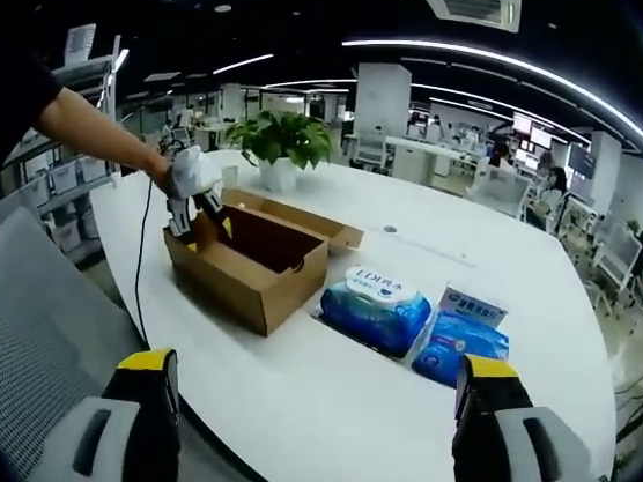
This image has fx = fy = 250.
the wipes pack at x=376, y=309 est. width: 10 centimetres.
